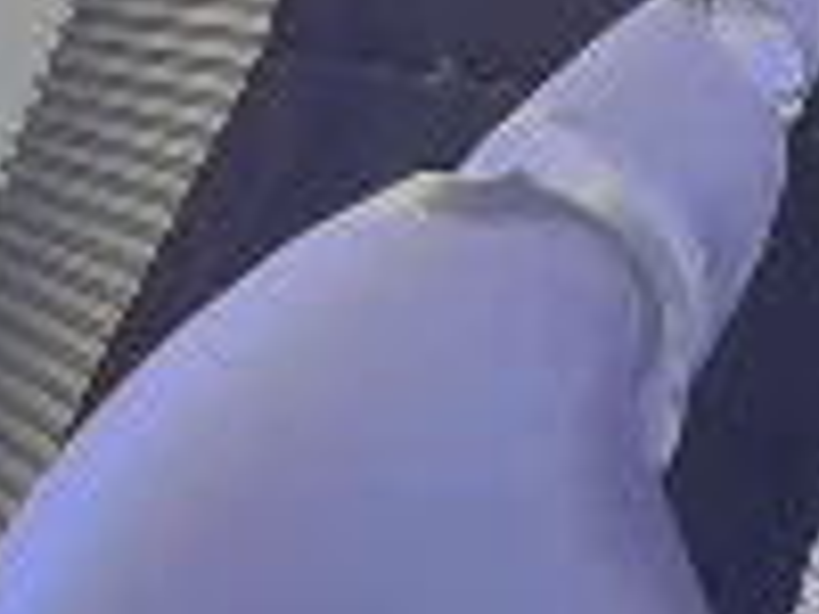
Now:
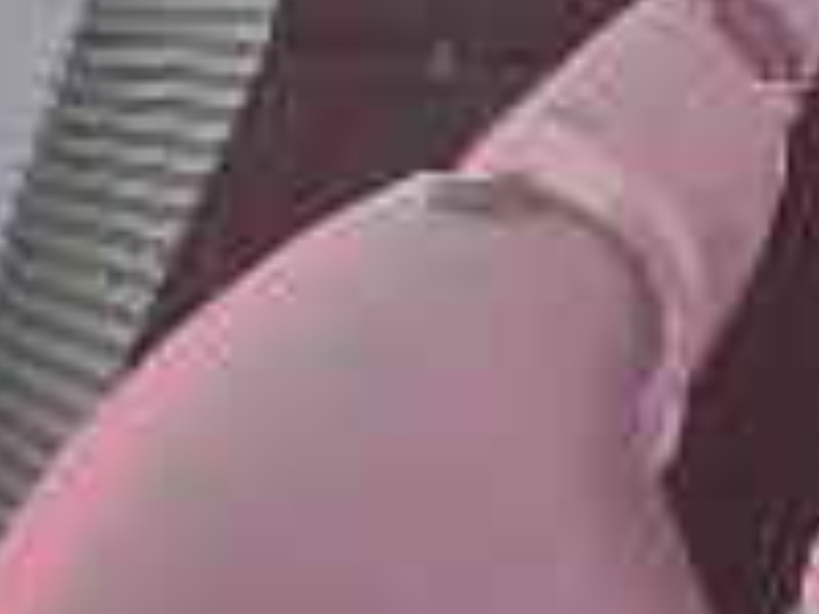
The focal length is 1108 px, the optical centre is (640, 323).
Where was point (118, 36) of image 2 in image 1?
[116, 13]
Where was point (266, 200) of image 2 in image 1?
[260, 190]
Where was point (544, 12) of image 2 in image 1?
[543, 34]
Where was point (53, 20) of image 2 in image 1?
out of view
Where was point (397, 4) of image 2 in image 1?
[397, 11]
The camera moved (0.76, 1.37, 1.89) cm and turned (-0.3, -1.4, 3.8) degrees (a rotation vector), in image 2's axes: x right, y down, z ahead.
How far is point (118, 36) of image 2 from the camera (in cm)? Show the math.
Same point in image 1: (116, 13)
Lens distortion: too large to triangulate
Estimated depth ≈ 138.5 cm
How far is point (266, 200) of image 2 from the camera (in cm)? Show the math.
Same point in image 1: (260, 190)
Lens distortion: too large to triangulate
Estimated depth ≈ 110.5 cm
